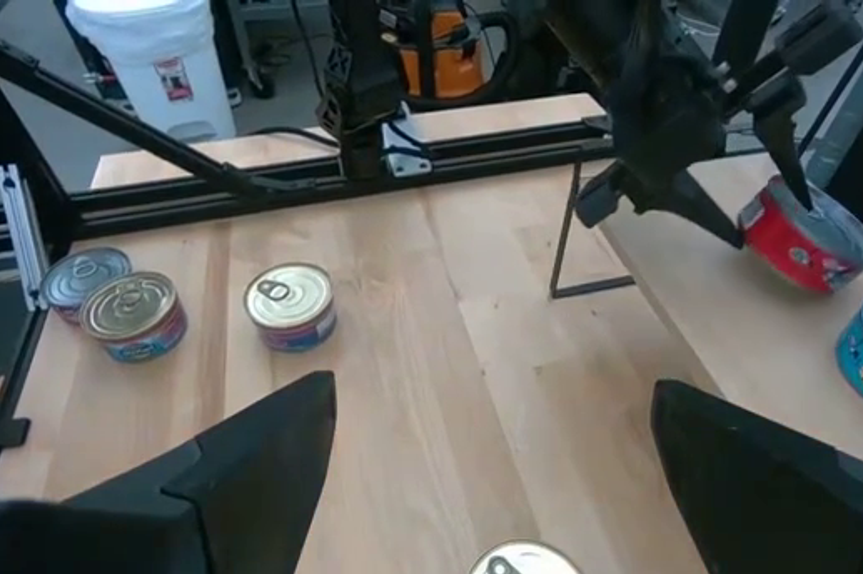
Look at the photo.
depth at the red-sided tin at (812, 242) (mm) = 338
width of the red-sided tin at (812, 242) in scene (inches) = 3
